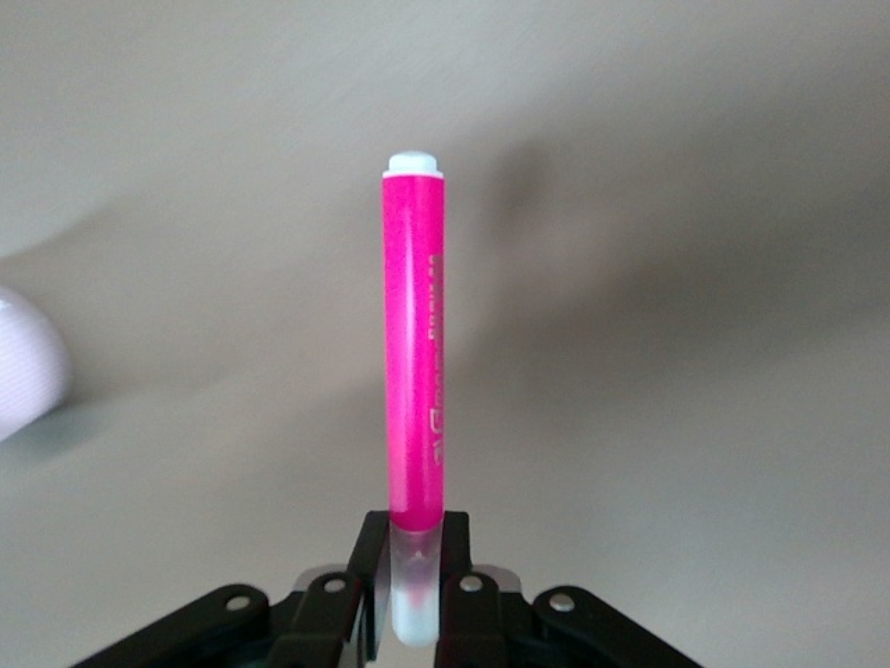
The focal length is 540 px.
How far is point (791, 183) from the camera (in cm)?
19.1
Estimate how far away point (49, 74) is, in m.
0.200
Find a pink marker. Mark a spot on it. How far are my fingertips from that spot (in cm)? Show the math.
Where the fingertips would meet: at (415, 543), depth: about 16.4 cm
Pink marker: at (412, 180), depth: about 12.6 cm
Ahead = object depth - fingertip depth = 12.6 - 16.4 = -3.8 cm
Right of the fingertips: about 0.2 cm
Down from the fingertips: about -10.0 cm
Distance = sqrt(ahead^2 + right^2 + down^2) = sqrt((-3.8)^2 + 0.2^2 + (-10.0)^2) = 10.7 cm
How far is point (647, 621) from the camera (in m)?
0.290
